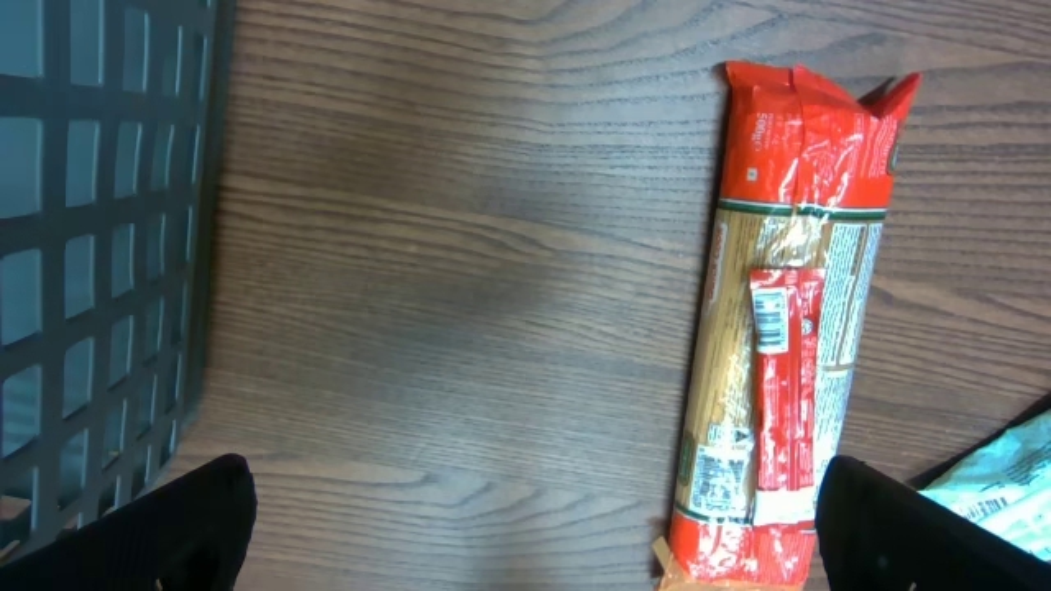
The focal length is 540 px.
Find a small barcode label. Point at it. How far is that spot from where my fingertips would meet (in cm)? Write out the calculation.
Where the fingertips would meet: pixel (523, 485), depth ≈ 9.5 cm
Small barcode label: pixel (772, 296), depth ≈ 25.6 cm
Ahead = object depth - fingertip depth = 25.6 - 9.5 = 16.1 cm
Right of the fingertips ≈ 11.9 cm
Down from the fingertips ≈ -3.4 cm
Straight-line distance = √(ahead² + right² + down²) = √(16.1² + 11.9² + (-3.4)²) = 20.3 cm
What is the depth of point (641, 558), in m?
0.348
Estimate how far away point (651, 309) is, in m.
0.301
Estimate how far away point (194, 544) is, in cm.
8.0
